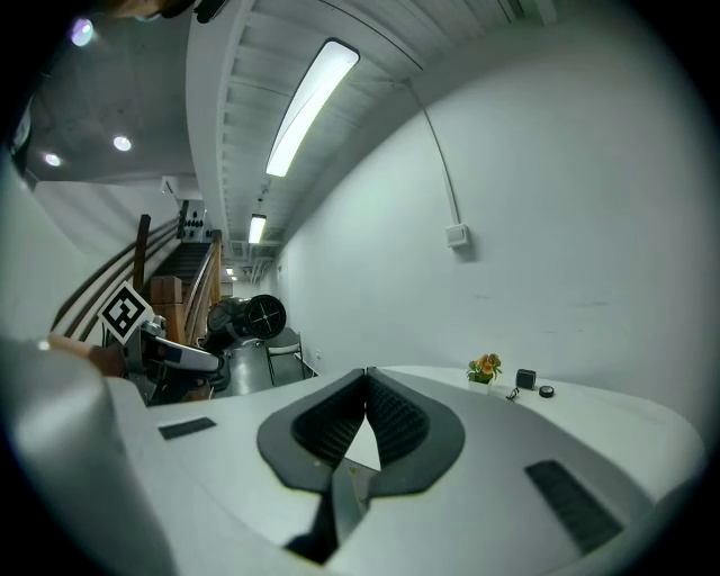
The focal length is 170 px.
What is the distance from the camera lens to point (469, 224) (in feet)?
2.06

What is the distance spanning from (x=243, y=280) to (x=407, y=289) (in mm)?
4436

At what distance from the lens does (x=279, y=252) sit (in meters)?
3.50

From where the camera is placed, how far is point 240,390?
164.8cm

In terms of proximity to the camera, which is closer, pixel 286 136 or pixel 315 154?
pixel 286 136

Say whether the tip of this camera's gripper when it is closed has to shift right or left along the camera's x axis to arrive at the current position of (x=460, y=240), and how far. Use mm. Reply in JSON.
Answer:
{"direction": "right", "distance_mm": 403}

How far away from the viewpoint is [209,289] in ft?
6.50

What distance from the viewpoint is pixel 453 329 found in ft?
2.28

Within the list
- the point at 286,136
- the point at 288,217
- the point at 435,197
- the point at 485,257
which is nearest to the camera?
the point at 485,257

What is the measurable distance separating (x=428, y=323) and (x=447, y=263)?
30.4cm

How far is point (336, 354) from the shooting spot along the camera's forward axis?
1.55 m

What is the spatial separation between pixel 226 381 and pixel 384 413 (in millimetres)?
2690

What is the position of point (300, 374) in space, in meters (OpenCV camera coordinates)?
(-0.872, 1.240, 2.170)

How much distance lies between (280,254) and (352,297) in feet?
9.14

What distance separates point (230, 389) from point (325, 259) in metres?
2.07

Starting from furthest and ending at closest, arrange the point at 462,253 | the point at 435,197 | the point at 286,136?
the point at 286,136, the point at 435,197, the point at 462,253

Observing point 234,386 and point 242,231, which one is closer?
point 234,386

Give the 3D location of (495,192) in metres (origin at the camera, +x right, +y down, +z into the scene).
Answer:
(0.528, -0.371, 0.525)

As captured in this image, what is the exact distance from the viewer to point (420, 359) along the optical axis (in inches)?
32.90

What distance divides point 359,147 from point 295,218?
1703mm

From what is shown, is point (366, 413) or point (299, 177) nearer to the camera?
point (366, 413)

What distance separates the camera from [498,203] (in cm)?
52.2

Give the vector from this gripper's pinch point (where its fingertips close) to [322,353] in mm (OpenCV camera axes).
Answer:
(-450, 711, 1713)

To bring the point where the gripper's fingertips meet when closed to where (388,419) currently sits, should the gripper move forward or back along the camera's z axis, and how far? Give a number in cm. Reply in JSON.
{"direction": "back", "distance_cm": 2.7}

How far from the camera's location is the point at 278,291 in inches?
142.13

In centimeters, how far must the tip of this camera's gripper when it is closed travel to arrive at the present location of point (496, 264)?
69.9

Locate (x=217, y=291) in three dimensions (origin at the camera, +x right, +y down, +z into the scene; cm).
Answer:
(-228.6, 9.0, 220.9)
